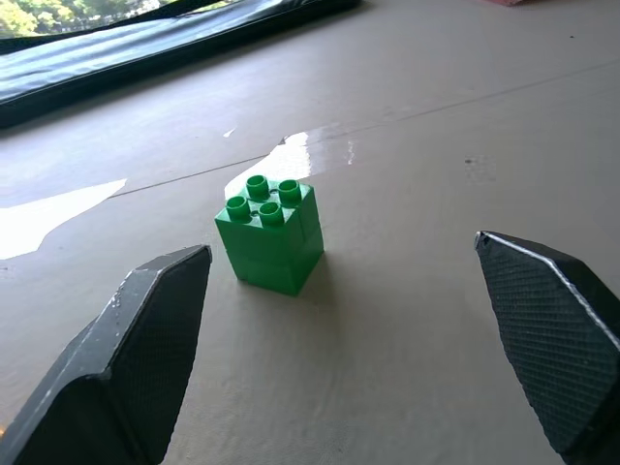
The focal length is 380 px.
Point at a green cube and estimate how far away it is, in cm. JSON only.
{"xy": [270, 233], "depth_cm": 14.5}
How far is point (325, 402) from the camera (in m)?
0.127
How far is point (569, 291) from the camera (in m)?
0.066
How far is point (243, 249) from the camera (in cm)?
15.9
